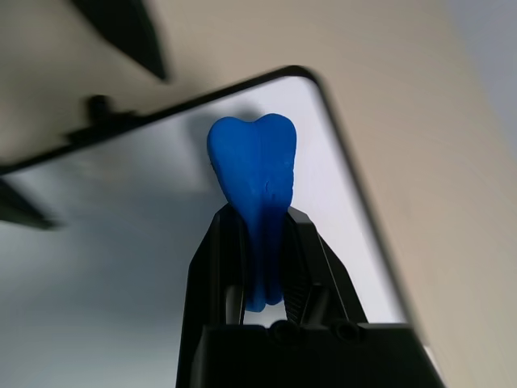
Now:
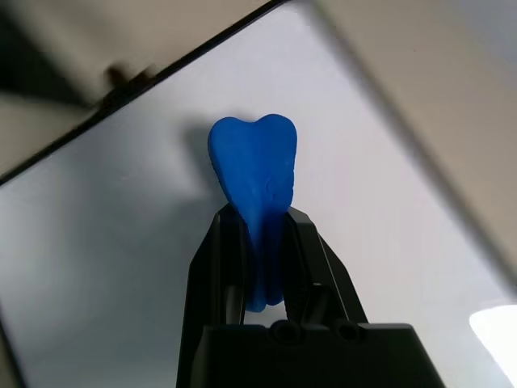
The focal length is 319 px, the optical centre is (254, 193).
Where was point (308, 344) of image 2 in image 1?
on the gripper
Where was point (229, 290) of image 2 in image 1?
on the gripper
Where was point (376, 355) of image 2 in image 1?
on the gripper
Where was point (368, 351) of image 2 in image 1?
on the gripper
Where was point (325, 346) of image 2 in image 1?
on the gripper
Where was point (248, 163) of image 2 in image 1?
moved
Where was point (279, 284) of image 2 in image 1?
on the gripper
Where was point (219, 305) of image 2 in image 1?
on the gripper
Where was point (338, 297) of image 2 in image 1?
on the gripper
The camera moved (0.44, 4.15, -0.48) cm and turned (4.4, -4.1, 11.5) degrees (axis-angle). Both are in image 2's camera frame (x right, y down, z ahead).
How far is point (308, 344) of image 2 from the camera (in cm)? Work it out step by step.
In image 1: it moves with the camera, so can't triangulate
Depth ≈ 6.2 cm
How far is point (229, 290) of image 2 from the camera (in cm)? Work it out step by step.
In image 1: it moves with the camera, so can't triangulate
Depth ≈ 8.2 cm
